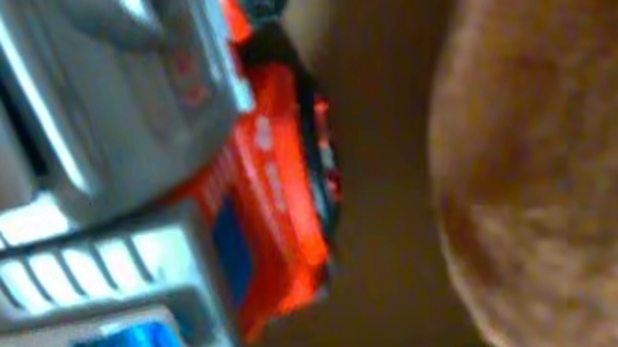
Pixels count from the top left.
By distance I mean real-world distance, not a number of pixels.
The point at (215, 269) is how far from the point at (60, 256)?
1.7 cm
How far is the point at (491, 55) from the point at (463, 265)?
3.1 cm
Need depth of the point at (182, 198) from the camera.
6.8 cm
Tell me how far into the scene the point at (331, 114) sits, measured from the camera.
13.1 cm
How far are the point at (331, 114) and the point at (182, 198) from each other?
6.8 cm
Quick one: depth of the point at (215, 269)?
7.1 cm
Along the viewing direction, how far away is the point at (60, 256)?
6.5 cm
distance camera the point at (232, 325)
7.3 cm
